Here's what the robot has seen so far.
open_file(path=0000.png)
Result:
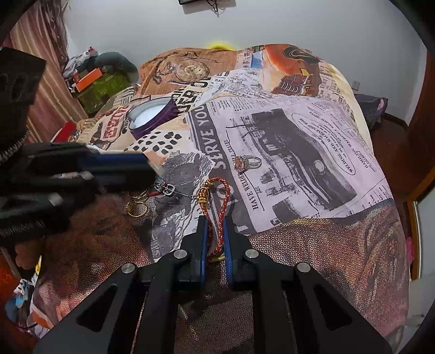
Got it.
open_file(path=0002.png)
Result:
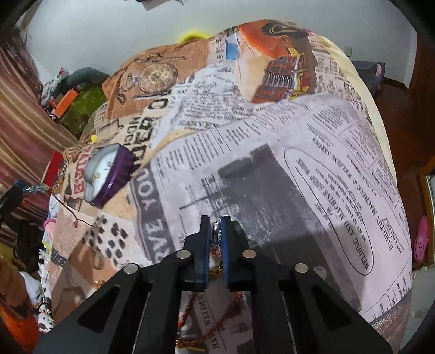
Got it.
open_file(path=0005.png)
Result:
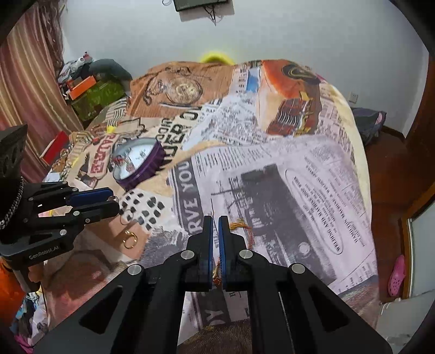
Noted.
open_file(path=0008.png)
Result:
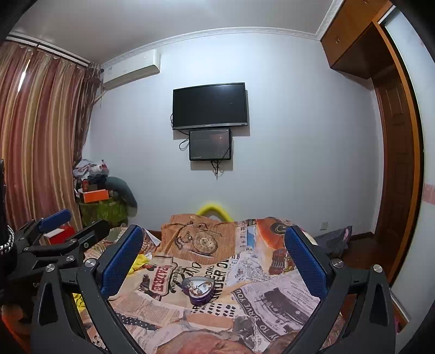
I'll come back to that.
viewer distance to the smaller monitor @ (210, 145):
1544mm.
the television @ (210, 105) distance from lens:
1502mm.
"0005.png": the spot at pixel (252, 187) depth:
207mm.
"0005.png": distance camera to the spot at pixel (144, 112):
514mm.
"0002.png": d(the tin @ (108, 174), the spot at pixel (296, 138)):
230mm.
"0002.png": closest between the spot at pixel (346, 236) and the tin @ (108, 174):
The spot at pixel (346, 236).
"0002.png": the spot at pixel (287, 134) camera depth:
153mm.
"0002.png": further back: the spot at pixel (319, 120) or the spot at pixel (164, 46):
The spot at pixel (164, 46).
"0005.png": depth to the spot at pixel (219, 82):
569mm.
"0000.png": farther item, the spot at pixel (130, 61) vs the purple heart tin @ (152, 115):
The spot at pixel (130, 61).
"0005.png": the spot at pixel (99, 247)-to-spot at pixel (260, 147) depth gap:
94mm.
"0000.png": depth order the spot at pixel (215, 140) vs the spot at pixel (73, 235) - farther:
The spot at pixel (215, 140).
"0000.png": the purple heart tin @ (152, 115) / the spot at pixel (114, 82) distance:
1597mm.
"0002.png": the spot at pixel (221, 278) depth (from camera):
107mm.
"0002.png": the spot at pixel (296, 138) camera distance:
148mm.
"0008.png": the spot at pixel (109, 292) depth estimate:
63mm.
